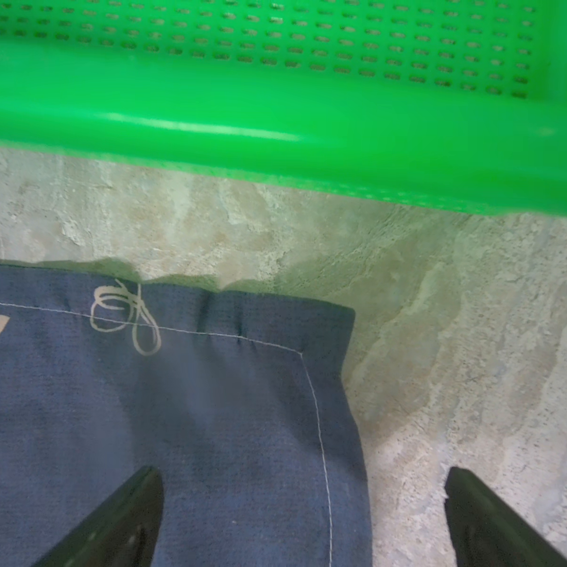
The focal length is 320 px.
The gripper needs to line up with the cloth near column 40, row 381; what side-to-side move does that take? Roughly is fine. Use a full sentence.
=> The sideways correction needed to align the end effector with the cloth is 0.13 metres left.
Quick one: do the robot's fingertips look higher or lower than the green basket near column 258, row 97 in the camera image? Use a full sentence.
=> In the camera image, the robot's fingertips appear lower than the green basket near column 258, row 97.
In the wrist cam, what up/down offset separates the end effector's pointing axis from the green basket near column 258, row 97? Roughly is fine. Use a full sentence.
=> For the arm to point straight at the green basket, its up/down shift in the gripper's own frame is 0.09 metres up.
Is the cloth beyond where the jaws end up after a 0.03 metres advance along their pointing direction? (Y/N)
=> Y
